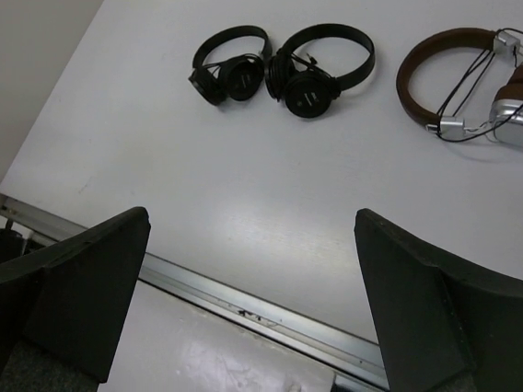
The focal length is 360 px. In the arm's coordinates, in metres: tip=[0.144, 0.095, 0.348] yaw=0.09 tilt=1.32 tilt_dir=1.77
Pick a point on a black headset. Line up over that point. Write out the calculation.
Black headset: pixel (307, 90)
Where the gripper would land: (371, 291)
Offset right in the picture ≈ -0.049 m
Offset up in the picture ≈ 0.269 m
Picture right, in the arm's axes = (cos(yaw), sin(yaw)) = (cos(0.09), sin(0.09)) = (0.996, 0.090)
Picture up, in the arm's axes = (-sin(yaw), cos(yaw)) = (-0.090, 0.996)
Move = offset right × picture right + offset up × picture up = -0.049 × (0.996, 0.090) + 0.269 × (-0.090, 0.996) = (-0.073, 0.264) m
Goal = tip + move = (0.144, 0.095) + (-0.073, 0.264) = (0.071, 0.359) m
Distance to move = √((-0.073)² + 0.264²) = 0.274 m
Already lined up (within 0.02 m)? 0.274 ≥ 0.02, so no
